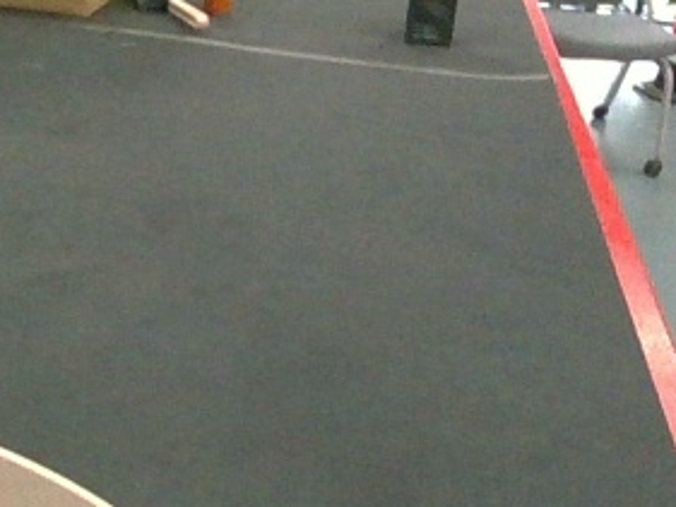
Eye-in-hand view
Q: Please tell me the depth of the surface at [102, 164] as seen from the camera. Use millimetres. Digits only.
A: 1027
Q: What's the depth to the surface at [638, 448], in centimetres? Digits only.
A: 70.4
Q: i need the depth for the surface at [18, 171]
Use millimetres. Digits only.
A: 992
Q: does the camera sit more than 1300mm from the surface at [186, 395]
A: No.
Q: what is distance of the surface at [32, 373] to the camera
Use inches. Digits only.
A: 27.4
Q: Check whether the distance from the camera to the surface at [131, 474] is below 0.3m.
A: No.
